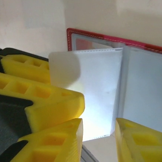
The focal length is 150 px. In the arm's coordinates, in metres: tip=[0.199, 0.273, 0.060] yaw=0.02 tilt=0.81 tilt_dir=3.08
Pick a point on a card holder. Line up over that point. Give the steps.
Card holder: pixel (145, 46)
Spot straight below the gripper: (134, 101)
Gap right in the image ≈ 0.000 m
Gap up in the image ≈ 0.044 m
Image right, in the arm's axes = (cos(yaw), sin(yaw)) = (cos(0.02), sin(0.02)) = (1.000, 0.020)
Image up, in the arm's axes = (-sin(yaw), cos(yaw)) = (-0.020, 1.000)
Move = gap right * image right + gap up * image up = 0.000 * (1.000, 0.020) + 0.044 * (-0.020, 1.000) = (-0.001, 0.044) m
Target = tip + move = (0.199, 0.273) + (-0.001, 0.044) = (0.198, 0.317) m
Length of the move = sqrt((-0.001)^2 + 0.044^2) = 0.044 m
Already lined up (within 0.02 m)? 0.044 >= 0.02, so no
